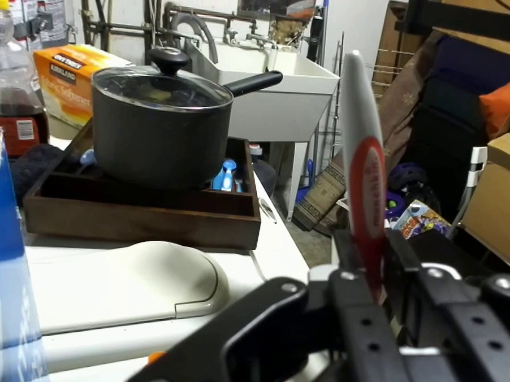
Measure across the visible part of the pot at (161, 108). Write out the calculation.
Actual size ≈ 17.9 cm
Edge pixels: (162, 189), (188, 72)
Size in the image = √((188 − 162)² + (189 − 72)²) = 120 px
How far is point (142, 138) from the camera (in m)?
0.53
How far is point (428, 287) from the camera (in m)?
0.12
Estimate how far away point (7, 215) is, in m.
0.21
